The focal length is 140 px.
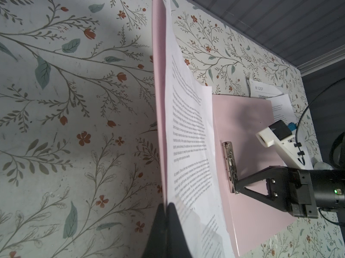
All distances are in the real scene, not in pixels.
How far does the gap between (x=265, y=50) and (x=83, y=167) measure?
0.65 metres

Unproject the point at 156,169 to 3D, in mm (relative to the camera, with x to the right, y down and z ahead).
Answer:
(-25, 59, 227)

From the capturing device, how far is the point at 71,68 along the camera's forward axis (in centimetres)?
19.2

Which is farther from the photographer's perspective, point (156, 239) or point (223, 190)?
point (223, 190)

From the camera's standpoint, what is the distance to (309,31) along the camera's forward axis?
535 millimetres

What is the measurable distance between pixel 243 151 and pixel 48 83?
14.78 inches

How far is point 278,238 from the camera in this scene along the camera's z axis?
1.159 feet

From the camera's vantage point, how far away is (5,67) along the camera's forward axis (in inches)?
6.14

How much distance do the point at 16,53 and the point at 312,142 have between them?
33.08 inches

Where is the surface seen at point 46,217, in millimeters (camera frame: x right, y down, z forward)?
(-136, 90, 150)

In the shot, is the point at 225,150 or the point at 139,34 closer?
the point at 139,34

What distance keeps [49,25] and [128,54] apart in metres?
0.11

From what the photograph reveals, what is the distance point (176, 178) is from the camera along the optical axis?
10.0cm

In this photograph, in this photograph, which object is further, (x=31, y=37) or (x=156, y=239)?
(x=31, y=37)

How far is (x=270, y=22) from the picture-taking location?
485 mm

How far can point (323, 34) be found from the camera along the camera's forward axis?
0.55 meters

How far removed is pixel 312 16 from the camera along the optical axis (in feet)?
1.57
